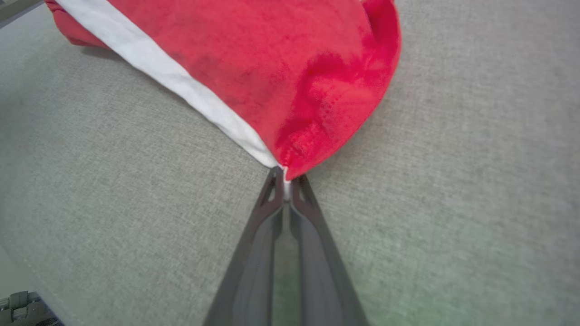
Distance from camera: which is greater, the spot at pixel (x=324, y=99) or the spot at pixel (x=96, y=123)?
the spot at pixel (x=96, y=123)
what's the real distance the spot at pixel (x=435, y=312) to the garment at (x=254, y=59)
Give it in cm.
11.7 cm
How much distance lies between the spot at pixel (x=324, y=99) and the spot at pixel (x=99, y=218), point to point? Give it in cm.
12.2 cm
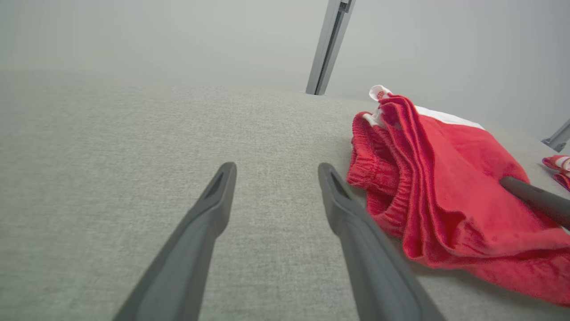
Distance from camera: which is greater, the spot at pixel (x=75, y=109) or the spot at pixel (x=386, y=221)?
the spot at pixel (x=75, y=109)
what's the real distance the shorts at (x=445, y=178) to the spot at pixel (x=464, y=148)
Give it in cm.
8.8 cm
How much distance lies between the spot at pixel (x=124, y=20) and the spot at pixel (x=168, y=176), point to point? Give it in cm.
57.2 cm
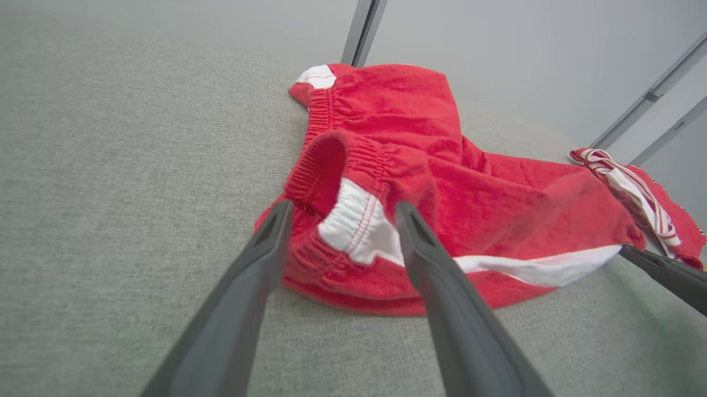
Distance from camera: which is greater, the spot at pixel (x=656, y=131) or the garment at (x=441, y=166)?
the spot at pixel (x=656, y=131)
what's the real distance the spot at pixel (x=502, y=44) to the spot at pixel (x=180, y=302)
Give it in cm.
88.5 cm
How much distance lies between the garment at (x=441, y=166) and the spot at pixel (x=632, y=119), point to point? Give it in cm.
132.5 cm
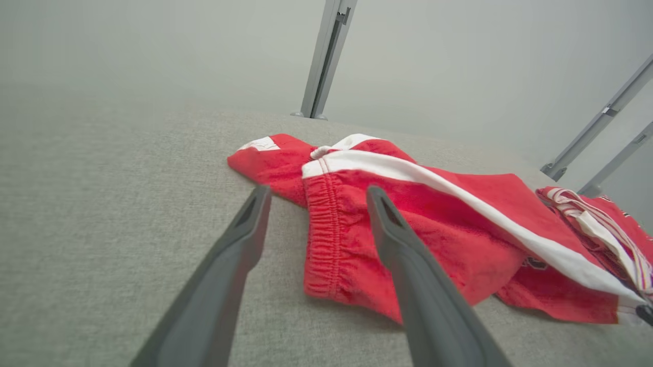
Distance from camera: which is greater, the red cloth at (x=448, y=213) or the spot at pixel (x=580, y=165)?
the spot at pixel (x=580, y=165)
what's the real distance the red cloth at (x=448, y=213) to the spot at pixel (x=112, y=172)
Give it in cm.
25.7 cm
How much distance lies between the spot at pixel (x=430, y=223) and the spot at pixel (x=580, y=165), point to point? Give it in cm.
133.1 cm
